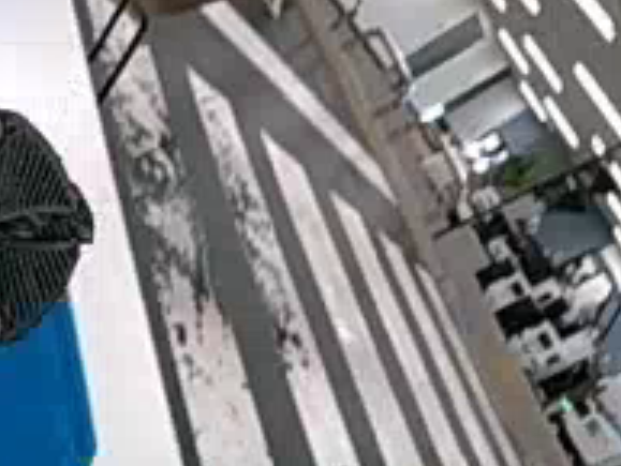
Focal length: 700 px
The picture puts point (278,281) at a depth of 3.1 metres.
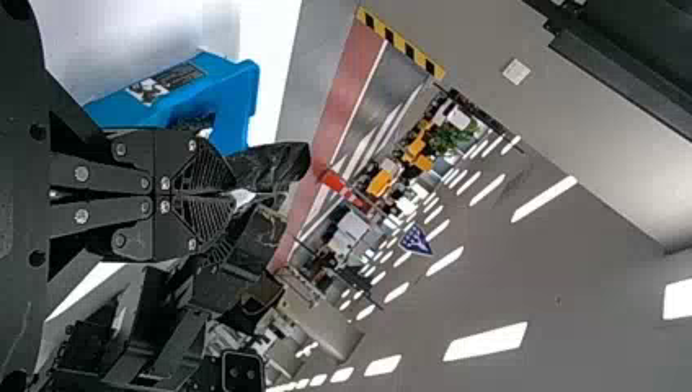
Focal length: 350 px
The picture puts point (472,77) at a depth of 2.4 metres.
